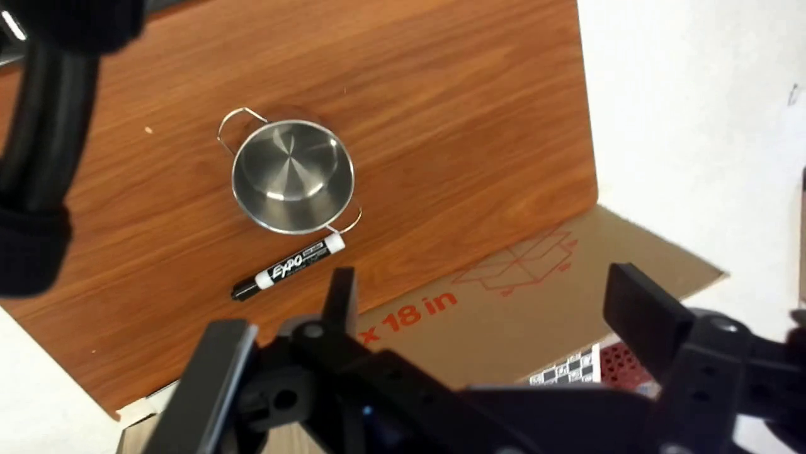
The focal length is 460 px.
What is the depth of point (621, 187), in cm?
53.7
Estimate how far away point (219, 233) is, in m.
0.428
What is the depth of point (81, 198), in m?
0.383
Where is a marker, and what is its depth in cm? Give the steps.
Position in the image: (296, 265)
Edge pixels: (231, 296), (342, 239)
Size in pixels = sqrt((342 - 231)**2 + (296 - 239)**2) = 125 px
Actual size ~ 11.9 cm
Distance from the camera = focal length * actual size / size in pixels = 460 * 11.9 / 125 = 43.8 cm
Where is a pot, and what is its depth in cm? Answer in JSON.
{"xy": [289, 214], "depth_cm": 40.4}
